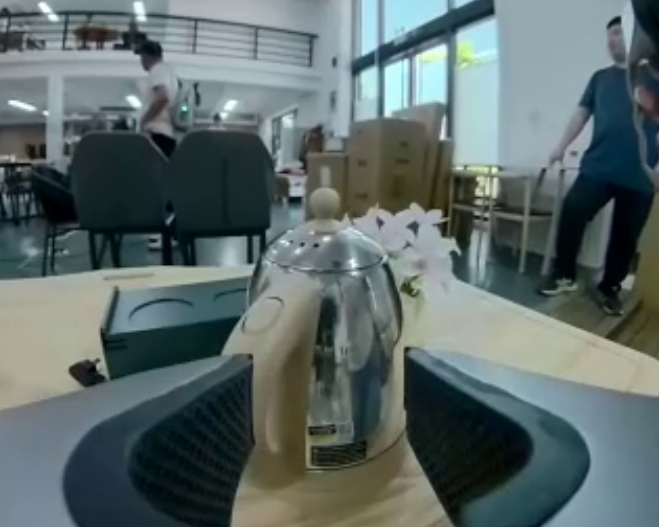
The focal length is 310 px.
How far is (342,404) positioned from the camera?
218mm

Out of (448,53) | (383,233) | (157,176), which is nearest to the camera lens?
(383,233)

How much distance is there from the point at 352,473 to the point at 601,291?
2263mm

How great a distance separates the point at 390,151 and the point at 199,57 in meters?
4.900

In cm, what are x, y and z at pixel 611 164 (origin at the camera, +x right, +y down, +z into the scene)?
(159.4, -47.8, 136.4)

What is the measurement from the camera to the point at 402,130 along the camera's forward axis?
2.269m

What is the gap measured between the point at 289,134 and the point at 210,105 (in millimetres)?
1832

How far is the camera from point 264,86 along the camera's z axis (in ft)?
18.511

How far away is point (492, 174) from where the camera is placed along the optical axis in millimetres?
2243

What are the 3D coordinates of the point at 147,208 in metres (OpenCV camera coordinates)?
(-0.772, -0.211, 1.212)

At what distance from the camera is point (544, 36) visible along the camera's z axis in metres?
2.013

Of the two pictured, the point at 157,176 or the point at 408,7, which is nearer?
the point at 157,176

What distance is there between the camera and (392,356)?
0.776 ft

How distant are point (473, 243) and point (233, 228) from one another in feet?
8.092

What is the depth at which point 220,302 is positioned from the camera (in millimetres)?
414

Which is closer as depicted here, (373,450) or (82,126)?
(373,450)

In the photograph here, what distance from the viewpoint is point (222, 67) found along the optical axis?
201.01 inches

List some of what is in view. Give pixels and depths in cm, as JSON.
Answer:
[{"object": "kettle", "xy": [329, 344], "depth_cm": 20.8}]
